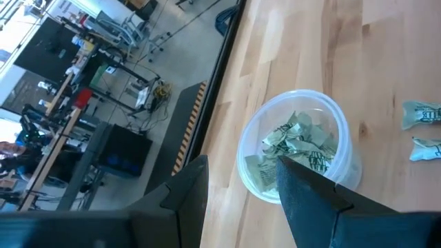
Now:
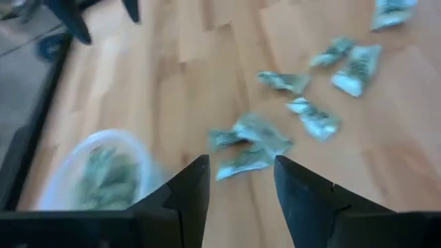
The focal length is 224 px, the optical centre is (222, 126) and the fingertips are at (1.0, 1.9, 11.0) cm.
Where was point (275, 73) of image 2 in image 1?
out of view
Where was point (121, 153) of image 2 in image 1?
[314, 110]
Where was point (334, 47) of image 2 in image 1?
out of view
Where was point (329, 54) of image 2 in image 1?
out of view
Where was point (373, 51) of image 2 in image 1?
out of view
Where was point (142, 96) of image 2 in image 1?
[313, 60]
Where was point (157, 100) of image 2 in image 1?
[330, 66]
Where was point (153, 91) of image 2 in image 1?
[326, 56]
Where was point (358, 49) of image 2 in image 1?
out of view
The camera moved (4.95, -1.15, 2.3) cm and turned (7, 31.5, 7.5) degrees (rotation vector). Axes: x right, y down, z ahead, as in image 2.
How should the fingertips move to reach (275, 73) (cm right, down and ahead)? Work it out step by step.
Same point in image 1: out of view, so can't triangulate
Depth ≈ 24.4 cm
Right of the camera = (x - centre x) · depth / focal length = (275 - 222) · 24.4 / 224 = 5.8 cm
Down from the camera = (y - centre y) · depth / focal length = (73 - 126) · 24.4 / 224 = -5.8 cm
Offset = (right, down, depth) - fingertips = (5.8, -5.8, 24.4) - (1.0, 1.9, 11.0) = (4.8, -7.7, 13.4) cm
Between the fingers? no
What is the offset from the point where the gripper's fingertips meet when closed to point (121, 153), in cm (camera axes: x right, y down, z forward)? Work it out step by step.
Same point in image 1: (314, 110)
Lens distortion: small
Without the rotation = (314, 110) rotated by (-7, -31.5, -7.5) degrees = (185, 135)
Disparity in x = 185 - 121 = 64 px
Pixels from centre = 185 - 222 = -37 px
Depth = (focal length · move right - pixels from centre · move ahead) / disparity = (224 · 4.95 - (-37) · 2.3) / 64 = (1108.8 - (-85.1)) / 64 = 1193.9 / 64 = 18.7 cm
Right of the camera = (x - centre x) · depth / focal length = (121 - 222) · 18.7 / 224 = -8.4 cm
Down from the camera = (y - centre y) · depth / focal length = (153 - 126) · 18.7 / 224 = 2.3 cm
Offset = (right, down, depth) - fingertips = (-8.4, 2.3, 18.7) - (1.0, 1.9, 11.0) = (-9.4, 0.4, 7.7) cm
Between the fingers? no
